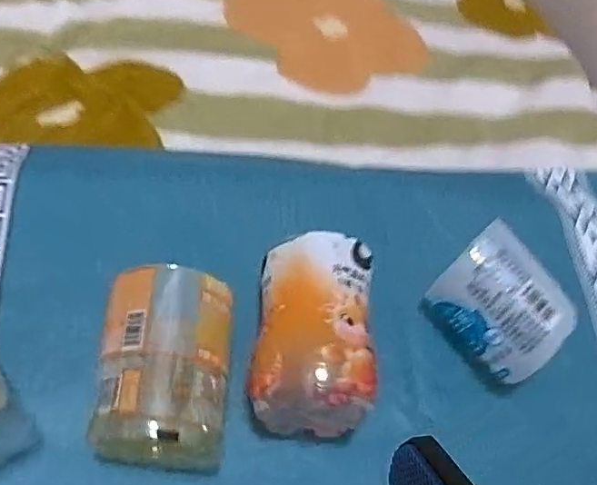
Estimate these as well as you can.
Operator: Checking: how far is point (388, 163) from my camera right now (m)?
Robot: 0.649 m.
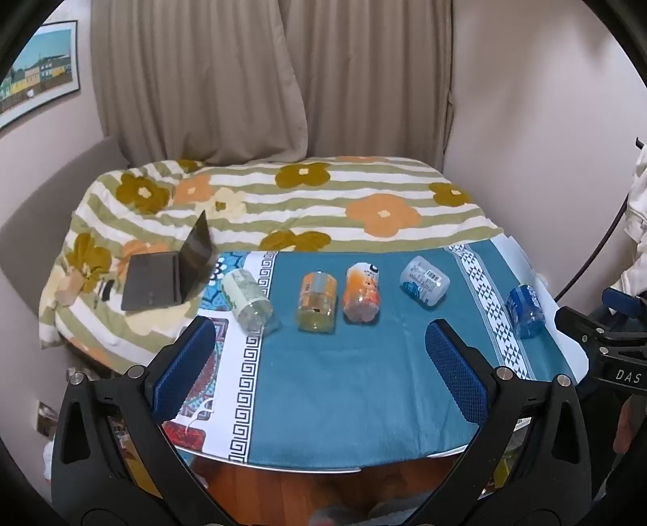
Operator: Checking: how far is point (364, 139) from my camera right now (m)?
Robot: 1.436 m.
